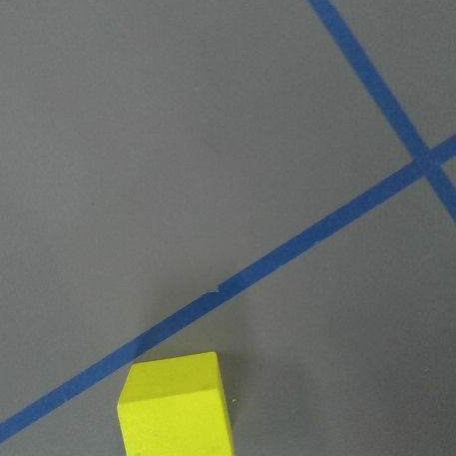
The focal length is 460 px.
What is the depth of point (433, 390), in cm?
25.7
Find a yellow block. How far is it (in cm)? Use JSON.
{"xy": [171, 408], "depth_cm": 21.6}
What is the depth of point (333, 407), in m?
0.261
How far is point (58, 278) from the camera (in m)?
0.266
